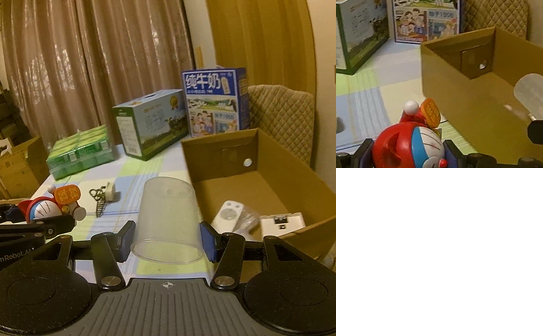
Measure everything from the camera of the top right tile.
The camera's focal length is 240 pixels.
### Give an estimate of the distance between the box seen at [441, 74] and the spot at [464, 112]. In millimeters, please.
About 84 mm

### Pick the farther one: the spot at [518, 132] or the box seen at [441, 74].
The box seen at [441, 74]

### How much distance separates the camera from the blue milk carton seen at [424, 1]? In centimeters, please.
About 70.3 cm

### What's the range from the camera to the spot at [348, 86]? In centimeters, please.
About 57.2 cm

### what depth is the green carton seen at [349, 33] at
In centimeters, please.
About 56.9 cm

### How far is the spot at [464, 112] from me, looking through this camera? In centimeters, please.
About 40.3 cm

